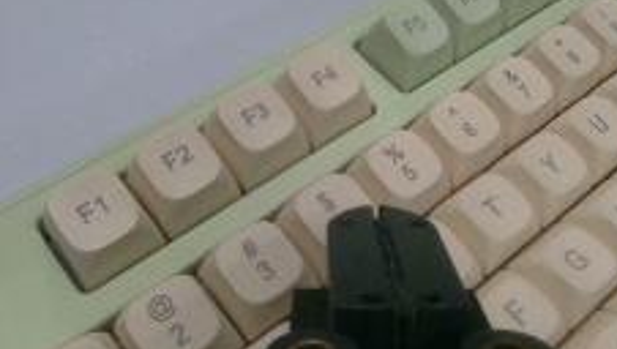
The range from the camera to point [514, 137] is 138 mm.
Depth comparison of point [604, 295] and point [146, 102]: the farther is point [146, 102].
From the viewpoint of this photo, point [596, 293] is 115 mm away.
From point [69, 77] to point [301, 271] it is 113 mm.
Between point [525, 347] and point [146, 102], the distance is 140 mm.
Point [596, 293] and point [514, 137] are 40 mm apart.
From the lens, point [301, 271] is about 111 mm away.
The z-distance from the camera to point [525, 347] is 68 mm.
